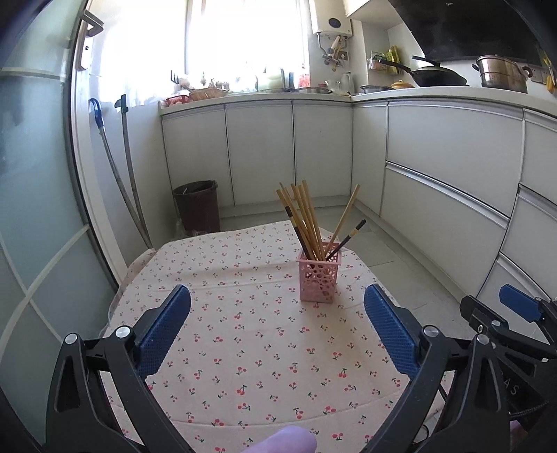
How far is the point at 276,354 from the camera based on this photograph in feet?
0.989

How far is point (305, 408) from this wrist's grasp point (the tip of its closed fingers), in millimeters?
230

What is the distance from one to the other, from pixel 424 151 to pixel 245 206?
3.561ft

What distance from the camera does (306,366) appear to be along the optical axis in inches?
10.98

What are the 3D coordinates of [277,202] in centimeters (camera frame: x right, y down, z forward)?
(-0.2, -16.7, 141.9)

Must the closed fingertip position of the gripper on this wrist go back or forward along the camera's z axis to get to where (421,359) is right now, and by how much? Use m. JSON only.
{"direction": "back", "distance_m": 0.078}

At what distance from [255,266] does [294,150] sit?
0.962m

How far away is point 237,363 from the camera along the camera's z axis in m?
0.287

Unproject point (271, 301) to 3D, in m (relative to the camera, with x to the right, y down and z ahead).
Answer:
(-0.014, 0.148, 0.411)

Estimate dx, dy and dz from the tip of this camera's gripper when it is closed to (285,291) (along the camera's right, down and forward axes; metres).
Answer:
(0.015, 0.099, 0.306)

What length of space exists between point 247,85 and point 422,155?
4.841ft

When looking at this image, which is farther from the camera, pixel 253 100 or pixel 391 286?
pixel 253 100

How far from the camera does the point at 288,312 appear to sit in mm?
384

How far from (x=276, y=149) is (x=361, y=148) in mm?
530

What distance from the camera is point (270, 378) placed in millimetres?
262

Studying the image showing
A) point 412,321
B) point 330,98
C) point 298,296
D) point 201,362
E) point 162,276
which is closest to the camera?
point 412,321

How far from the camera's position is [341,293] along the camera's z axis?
417 mm

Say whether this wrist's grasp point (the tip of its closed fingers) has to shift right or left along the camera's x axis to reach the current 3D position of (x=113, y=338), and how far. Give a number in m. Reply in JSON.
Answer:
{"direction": "left", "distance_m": 0.062}

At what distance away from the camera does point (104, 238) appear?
1.357ft

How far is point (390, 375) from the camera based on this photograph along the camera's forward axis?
0.777 feet

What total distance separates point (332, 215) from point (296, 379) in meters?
1.216

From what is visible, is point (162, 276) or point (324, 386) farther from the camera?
point (162, 276)

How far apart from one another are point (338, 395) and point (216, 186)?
42.56 inches

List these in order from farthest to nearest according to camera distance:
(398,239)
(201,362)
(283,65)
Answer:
(283,65), (398,239), (201,362)

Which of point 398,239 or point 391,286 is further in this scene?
point 398,239

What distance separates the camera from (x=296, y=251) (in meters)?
0.553

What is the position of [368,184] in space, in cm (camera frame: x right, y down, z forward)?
(54.6, -25.7, 120.1)
